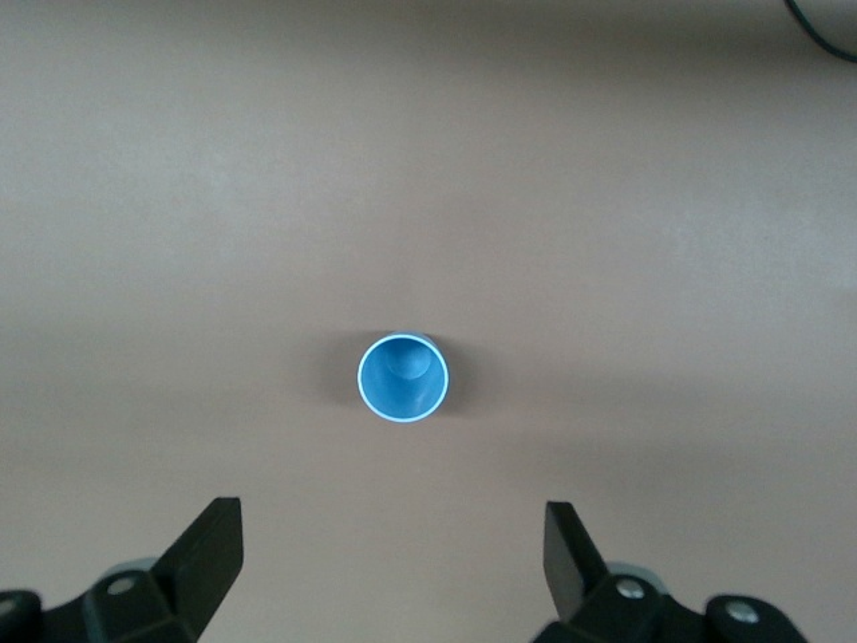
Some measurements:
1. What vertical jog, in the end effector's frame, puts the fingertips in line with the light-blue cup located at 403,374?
down by 4.0 centimeters
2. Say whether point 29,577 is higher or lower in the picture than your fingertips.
lower
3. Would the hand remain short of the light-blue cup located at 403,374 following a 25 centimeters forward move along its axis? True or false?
true
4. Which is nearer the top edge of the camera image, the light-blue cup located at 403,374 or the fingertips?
the light-blue cup located at 403,374
